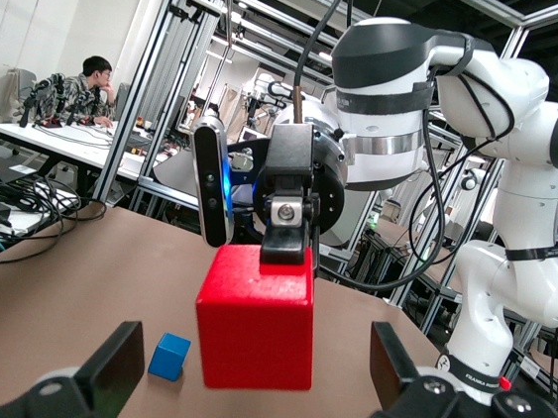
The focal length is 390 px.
the blue block at <172, 349> distance from the red block at <254, 306> = 55.8cm.
range to the red block at <254, 306> = 16.0cm.
sensor-to-blue block at <172, 349> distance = 64.1cm.
